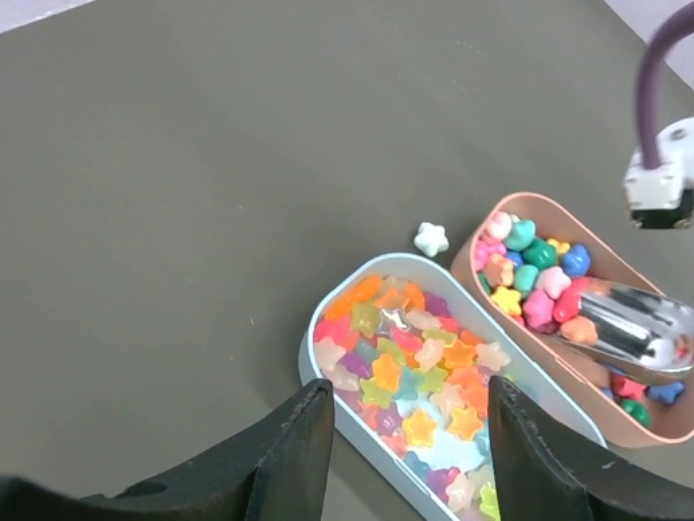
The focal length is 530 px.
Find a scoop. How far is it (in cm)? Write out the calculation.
Location: (654, 336)
Endpoints: (626, 374), (666, 297)
Span in pixels = √((666 - 626)² + (374 - 297)²) = 87 px
True span ≈ 5.7 cm
Depth = focal length × true span / span in pixels = 530 × 5.7 / 87 = 34.7 cm
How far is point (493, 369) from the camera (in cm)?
31.9
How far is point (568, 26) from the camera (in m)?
0.511
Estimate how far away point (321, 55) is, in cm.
38.6
